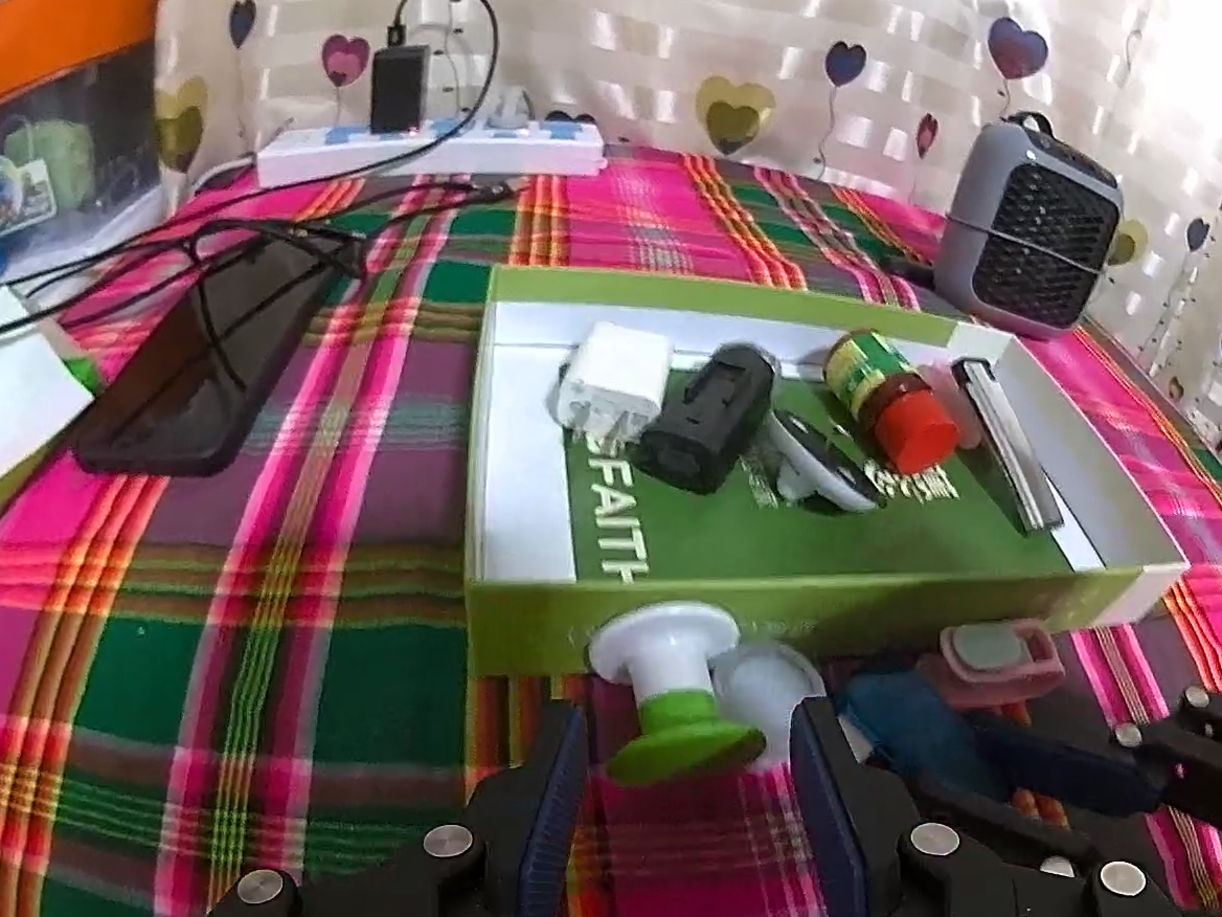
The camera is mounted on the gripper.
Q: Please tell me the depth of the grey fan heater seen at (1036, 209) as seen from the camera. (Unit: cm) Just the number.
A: 30
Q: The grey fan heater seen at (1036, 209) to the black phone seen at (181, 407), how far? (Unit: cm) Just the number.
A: 43
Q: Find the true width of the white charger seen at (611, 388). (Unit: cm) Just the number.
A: 3
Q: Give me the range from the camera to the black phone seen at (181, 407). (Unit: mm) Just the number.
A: 171
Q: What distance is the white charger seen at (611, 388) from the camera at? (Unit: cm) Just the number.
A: 19
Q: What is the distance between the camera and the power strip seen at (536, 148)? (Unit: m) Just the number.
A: 0.37
